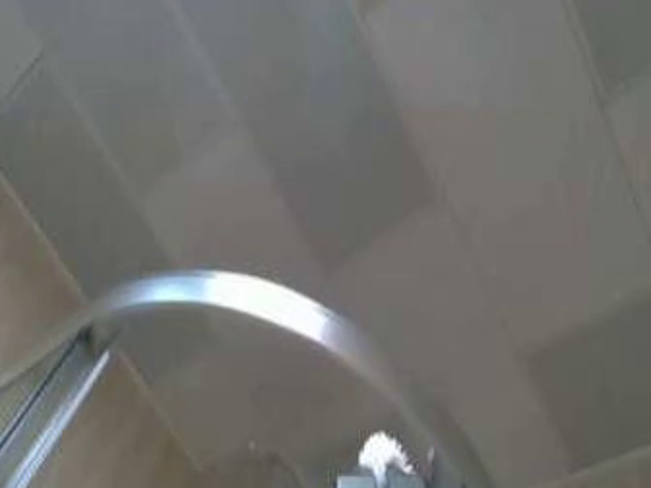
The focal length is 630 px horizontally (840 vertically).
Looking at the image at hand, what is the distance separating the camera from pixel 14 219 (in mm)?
1513

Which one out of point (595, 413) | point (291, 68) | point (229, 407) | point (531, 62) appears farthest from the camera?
point (229, 407)

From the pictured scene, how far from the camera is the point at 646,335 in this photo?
125.3 cm

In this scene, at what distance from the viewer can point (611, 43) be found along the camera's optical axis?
3.517ft

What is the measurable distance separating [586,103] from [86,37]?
3.194ft

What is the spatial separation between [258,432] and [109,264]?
48.2 centimetres

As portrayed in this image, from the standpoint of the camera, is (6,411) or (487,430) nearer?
(6,411)

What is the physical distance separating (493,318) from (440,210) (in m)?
0.219

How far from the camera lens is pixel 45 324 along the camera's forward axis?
148.3 centimetres

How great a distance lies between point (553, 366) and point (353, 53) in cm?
65.3

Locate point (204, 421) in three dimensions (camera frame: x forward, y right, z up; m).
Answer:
(1.650, -0.316, -0.349)

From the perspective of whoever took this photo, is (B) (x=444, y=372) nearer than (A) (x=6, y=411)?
No

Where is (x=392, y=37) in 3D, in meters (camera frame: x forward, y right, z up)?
(1.156, 0.121, 0.278)

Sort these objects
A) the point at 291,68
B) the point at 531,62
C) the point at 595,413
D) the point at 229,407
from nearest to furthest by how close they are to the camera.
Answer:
the point at 531,62
the point at 291,68
the point at 595,413
the point at 229,407

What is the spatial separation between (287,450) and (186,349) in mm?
321

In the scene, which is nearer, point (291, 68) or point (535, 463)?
point (291, 68)

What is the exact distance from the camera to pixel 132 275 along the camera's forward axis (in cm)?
152.1

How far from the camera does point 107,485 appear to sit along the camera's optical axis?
149.6 cm

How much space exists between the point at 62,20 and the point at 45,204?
354 mm

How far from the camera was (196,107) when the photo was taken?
4.286 feet

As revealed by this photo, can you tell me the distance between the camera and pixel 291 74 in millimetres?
1229

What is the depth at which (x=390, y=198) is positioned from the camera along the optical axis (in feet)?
4.195

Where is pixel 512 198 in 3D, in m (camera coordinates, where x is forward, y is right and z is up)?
(1.214, 0.361, 0.065)
